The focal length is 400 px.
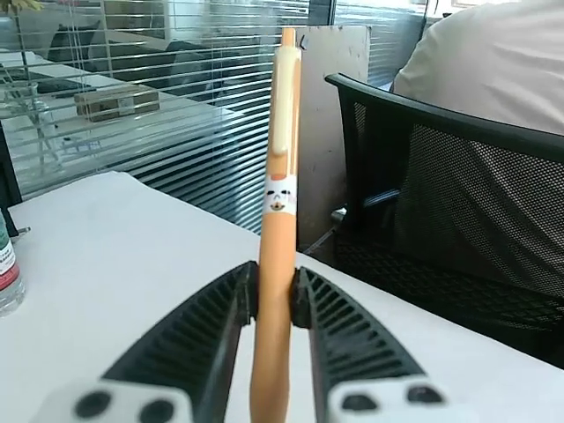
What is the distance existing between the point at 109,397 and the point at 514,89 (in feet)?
2.287

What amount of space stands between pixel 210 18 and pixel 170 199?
434mm

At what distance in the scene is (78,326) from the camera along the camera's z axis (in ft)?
1.369

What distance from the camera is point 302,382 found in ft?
1.250

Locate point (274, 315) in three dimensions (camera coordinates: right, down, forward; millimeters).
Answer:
(-6, 36, 136)

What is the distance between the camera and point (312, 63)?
3.440 feet

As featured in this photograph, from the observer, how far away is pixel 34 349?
1.269 ft

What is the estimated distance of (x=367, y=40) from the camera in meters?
1.224

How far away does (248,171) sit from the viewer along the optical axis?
110.0 centimetres

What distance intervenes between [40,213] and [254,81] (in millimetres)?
599

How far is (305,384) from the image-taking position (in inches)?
14.93

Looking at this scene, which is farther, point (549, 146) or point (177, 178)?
point (177, 178)

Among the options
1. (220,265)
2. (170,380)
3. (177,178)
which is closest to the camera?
(170,380)

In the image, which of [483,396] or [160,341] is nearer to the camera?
[160,341]

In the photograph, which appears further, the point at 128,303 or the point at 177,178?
the point at 177,178

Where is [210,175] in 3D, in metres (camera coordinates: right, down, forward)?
(-0.204, -0.090, 0.994)

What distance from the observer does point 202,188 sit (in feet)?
3.230

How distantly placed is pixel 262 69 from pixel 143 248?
0.639 meters

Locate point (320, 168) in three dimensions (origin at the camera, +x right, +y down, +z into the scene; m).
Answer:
(0.087, -0.131, 1.208)

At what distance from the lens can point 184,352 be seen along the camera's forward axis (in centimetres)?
8.9

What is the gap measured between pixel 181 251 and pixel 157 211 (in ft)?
0.380

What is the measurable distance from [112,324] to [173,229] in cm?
18.9

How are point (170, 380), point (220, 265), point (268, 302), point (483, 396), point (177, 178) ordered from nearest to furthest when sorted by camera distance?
point (170, 380) → point (268, 302) → point (483, 396) → point (220, 265) → point (177, 178)
